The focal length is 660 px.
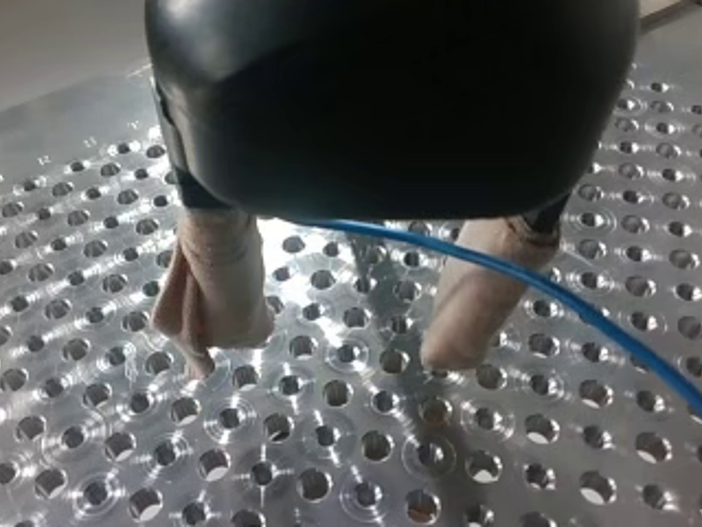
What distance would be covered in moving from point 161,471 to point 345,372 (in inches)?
2.33

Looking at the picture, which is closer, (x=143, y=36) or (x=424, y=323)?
(x=424, y=323)

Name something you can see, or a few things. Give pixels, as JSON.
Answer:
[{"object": "thin blue cable", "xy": [545, 290]}]

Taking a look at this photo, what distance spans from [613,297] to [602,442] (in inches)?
2.04

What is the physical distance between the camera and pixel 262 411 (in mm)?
190

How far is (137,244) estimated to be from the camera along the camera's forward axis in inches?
9.41

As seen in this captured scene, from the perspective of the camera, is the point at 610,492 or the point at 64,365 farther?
the point at 64,365

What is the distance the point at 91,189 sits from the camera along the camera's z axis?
262 mm

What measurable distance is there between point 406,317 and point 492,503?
63mm

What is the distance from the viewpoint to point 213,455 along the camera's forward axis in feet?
0.59

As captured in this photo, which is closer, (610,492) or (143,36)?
(610,492)

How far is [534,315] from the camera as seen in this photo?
0.688 feet

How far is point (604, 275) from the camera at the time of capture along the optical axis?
220mm

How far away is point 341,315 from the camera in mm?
213

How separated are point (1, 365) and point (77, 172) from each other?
9.4 centimetres

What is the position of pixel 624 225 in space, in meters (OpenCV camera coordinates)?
(0.094, -0.013, 0.237)

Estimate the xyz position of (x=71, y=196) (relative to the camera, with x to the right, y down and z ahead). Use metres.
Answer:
(-0.110, -0.026, 0.259)

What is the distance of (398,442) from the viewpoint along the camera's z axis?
18.2cm
